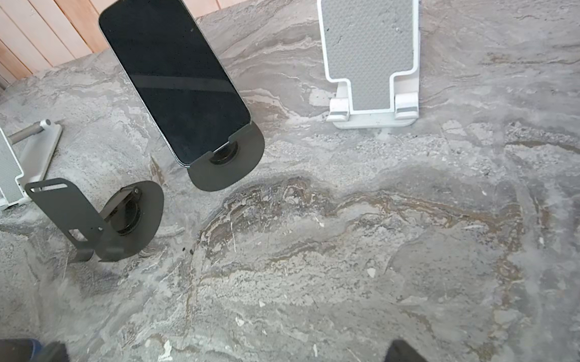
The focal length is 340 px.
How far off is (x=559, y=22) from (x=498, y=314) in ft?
0.744

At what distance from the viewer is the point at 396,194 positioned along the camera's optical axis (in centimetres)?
26.3

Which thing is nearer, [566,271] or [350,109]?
[566,271]

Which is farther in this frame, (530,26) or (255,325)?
(530,26)

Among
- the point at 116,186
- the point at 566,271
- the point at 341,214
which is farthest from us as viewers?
the point at 116,186

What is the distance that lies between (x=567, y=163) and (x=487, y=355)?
123 millimetres

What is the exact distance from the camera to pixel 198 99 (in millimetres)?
265

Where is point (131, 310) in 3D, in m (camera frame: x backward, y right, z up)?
(-0.268, -0.134, -0.101)

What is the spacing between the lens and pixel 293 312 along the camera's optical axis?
0.236 meters

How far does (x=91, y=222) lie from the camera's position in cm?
24.5

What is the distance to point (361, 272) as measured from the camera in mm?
240

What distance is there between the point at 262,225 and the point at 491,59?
22.1 centimetres

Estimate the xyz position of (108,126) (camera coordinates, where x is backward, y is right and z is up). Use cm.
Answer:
(-42.5, -25.0, 7.0)

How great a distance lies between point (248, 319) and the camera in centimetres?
24.0

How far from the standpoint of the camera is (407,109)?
0.281 metres

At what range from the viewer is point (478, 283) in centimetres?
22.1

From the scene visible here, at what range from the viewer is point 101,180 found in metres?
0.367

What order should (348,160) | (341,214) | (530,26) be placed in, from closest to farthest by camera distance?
(341,214)
(348,160)
(530,26)

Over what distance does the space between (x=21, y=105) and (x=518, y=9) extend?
2.394ft

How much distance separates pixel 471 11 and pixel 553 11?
0.181 feet

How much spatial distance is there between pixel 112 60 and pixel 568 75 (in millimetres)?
561

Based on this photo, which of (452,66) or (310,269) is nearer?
(310,269)

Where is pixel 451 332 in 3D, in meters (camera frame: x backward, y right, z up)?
(-0.211, 0.085, -0.078)
